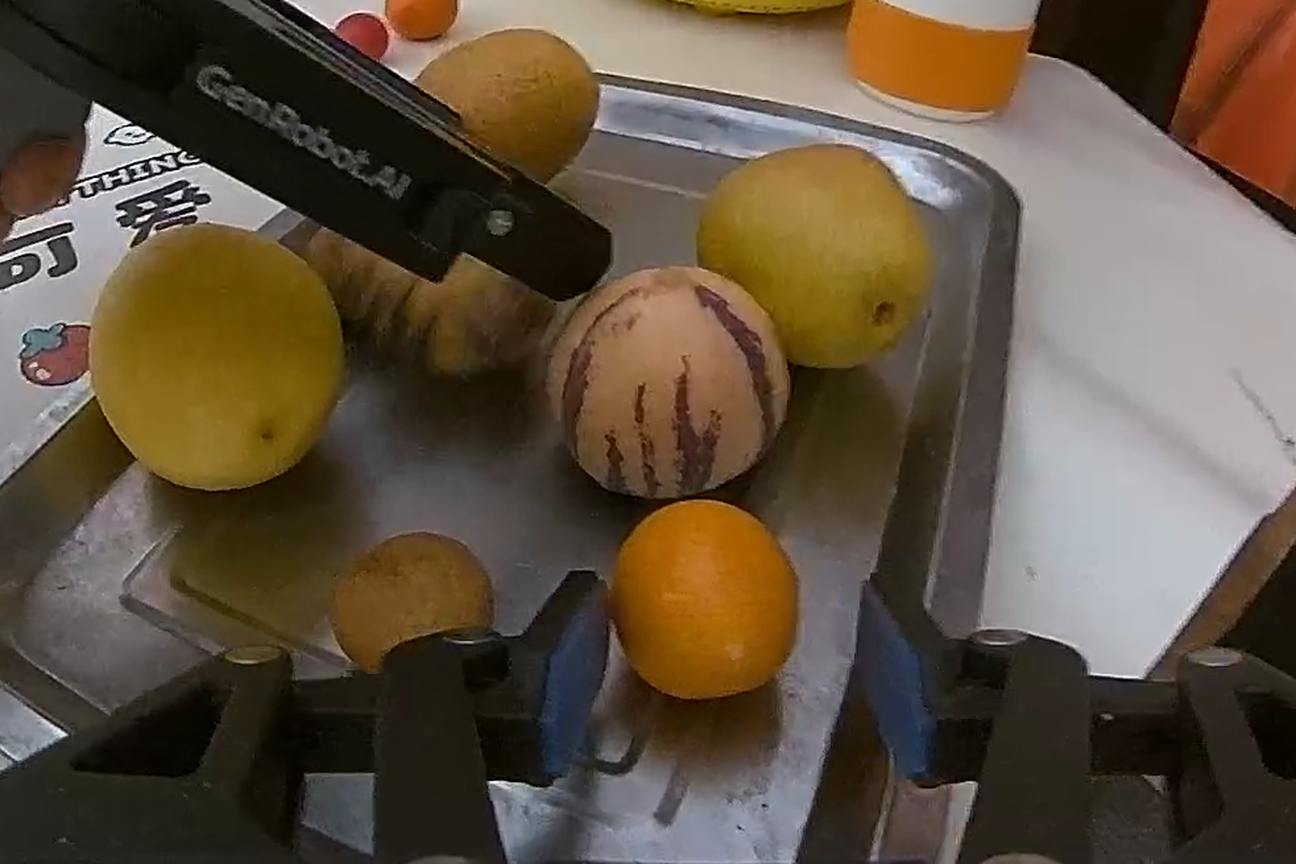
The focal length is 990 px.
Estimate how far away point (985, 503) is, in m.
0.201
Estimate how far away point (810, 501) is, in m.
0.216
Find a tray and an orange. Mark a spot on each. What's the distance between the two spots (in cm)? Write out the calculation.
Tray: at (972, 294), depth ≈ 27.2 cm
Orange: at (704, 598), depth ≈ 13.5 cm
Offset in the image plane ≈ 8.8 cm
Depth offset = 27.2 − 13.5 = 13.7 cm
Distance = √(offset in the image plane² + depth offset²) = √(8.8² + 13.7²) = 16.3 cm
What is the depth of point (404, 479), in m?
0.208
